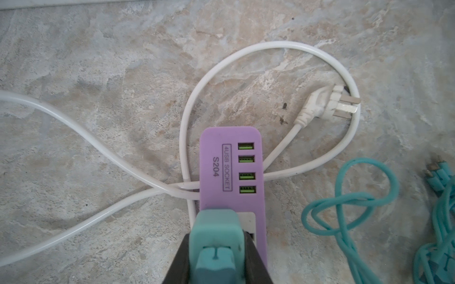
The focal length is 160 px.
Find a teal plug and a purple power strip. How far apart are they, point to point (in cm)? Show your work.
Teal plug: at (216, 236), depth ~ 7.6 cm
Purple power strip: at (229, 167), depth ~ 12.2 cm
Offset across the image ~ 2.8 cm
Depth offset = 12.2 - 7.6 = 4.6 cm
Distance = sqrt(offset across the image**2 + depth offset**2) = sqrt(2.8**2 + 4.6**2) = 5.4 cm
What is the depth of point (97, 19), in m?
0.204
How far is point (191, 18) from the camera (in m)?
0.207
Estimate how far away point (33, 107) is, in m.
0.174
